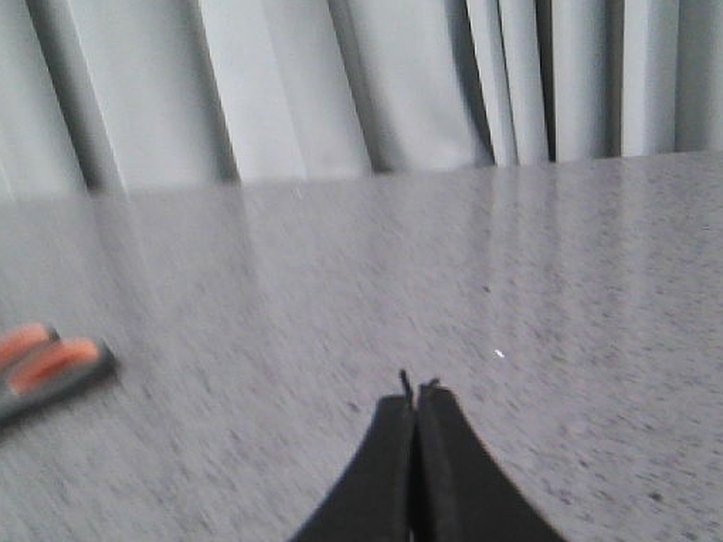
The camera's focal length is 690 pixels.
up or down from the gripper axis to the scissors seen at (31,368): down
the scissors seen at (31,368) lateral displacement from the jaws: 19 centimeters to the left
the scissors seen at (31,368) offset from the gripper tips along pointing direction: 21 centimeters
